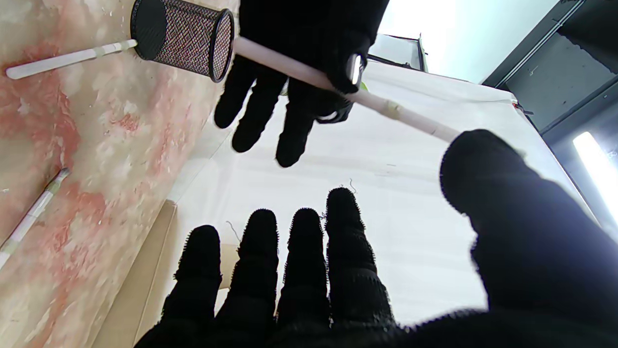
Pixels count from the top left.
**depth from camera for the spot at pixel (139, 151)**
Depth: 400mm.

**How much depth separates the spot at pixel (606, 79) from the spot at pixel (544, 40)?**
The spot at pixel (544, 40) is farther by 363mm.

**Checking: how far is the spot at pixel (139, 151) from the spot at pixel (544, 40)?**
It comes to 2953mm.

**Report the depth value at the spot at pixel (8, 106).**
194mm, roughly.

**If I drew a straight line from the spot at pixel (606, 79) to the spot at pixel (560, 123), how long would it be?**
Estimated: 359mm.

